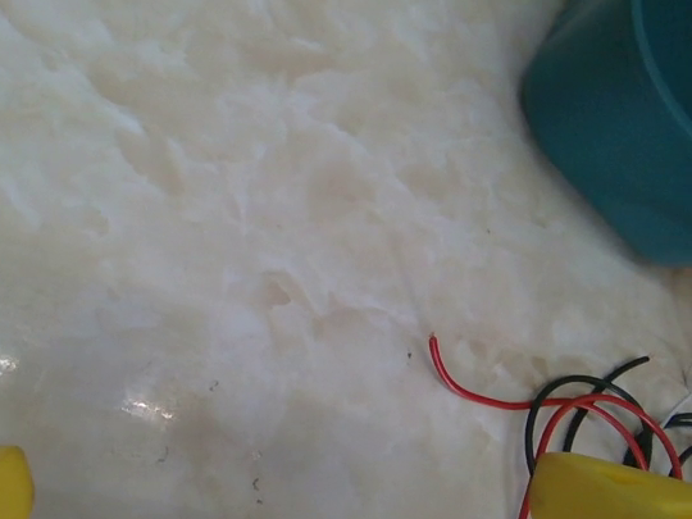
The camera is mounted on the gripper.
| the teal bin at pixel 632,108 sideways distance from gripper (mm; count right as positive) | 138 |
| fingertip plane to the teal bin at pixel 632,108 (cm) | 14 |
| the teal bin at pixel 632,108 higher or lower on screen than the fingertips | higher |
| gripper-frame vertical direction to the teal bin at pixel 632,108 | up |
